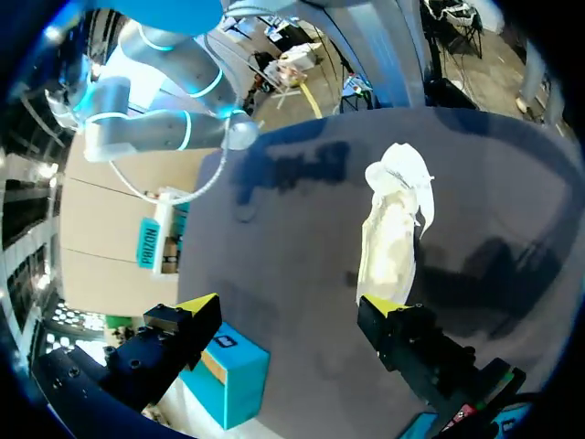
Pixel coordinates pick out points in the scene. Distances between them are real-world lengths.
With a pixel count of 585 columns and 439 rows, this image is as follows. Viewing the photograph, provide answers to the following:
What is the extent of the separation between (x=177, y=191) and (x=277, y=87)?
1.554 m

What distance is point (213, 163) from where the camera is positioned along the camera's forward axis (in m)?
0.794

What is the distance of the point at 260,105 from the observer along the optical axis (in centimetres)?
208.2

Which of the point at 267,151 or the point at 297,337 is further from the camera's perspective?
the point at 267,151

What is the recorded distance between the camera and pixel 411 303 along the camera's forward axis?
268 mm

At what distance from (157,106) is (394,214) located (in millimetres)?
2191

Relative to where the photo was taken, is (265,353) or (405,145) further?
(265,353)

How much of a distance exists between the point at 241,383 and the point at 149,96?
2005mm

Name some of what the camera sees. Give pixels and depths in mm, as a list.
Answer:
- shoe [392,234]: 232 mm

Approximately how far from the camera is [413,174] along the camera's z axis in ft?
0.816

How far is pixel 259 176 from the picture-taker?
0.571m

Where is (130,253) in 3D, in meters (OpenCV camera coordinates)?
(-1.842, 0.340, 1.632)

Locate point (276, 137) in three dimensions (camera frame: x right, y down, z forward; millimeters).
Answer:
(-44, -269, 559)

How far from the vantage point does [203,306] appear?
8.6 centimetres

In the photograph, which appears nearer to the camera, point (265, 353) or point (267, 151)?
point (265, 353)

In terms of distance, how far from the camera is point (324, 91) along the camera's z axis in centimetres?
152.1

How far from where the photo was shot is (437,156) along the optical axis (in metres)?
0.276

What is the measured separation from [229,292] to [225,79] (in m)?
0.600
